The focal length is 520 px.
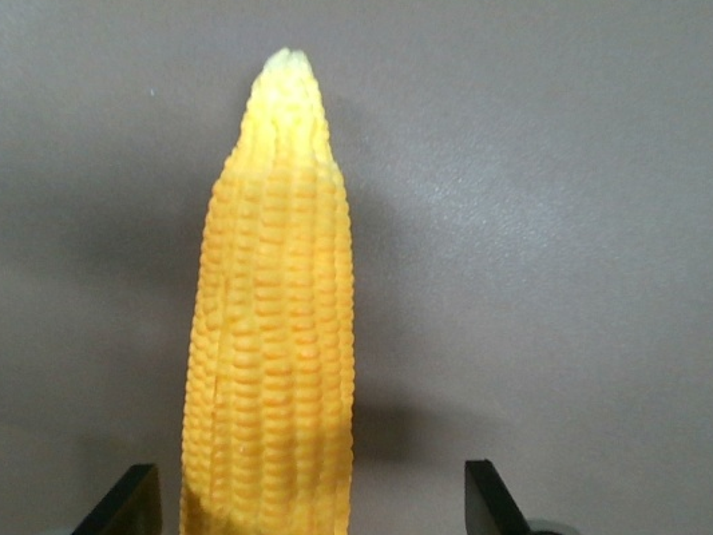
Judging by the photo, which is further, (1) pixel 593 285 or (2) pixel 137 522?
(1) pixel 593 285

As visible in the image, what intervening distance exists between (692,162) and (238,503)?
0.164m

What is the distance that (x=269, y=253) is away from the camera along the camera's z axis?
12.6 cm

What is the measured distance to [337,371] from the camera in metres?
0.133

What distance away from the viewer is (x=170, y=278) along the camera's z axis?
0.158m

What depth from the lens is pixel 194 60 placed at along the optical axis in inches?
6.00

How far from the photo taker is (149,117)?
15.4 centimetres

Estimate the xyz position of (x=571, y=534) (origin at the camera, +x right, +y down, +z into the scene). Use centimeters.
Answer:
(7.2, 8.9, 16.9)

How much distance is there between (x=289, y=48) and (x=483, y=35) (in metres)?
0.057

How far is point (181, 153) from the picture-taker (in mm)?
155

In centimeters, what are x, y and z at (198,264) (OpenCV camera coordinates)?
(-4.8, -0.1, 15.8)

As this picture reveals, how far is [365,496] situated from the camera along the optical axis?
0.550ft

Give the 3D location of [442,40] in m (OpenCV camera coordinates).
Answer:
(0.025, -0.067, 0.154)

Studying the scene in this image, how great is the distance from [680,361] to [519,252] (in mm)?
65

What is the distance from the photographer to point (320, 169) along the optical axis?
134mm

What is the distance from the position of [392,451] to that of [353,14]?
135mm

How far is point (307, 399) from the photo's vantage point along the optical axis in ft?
0.415

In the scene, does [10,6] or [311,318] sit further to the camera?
[10,6]

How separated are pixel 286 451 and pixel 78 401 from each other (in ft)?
0.265

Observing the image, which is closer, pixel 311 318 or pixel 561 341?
pixel 311 318

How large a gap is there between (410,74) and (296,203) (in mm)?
58
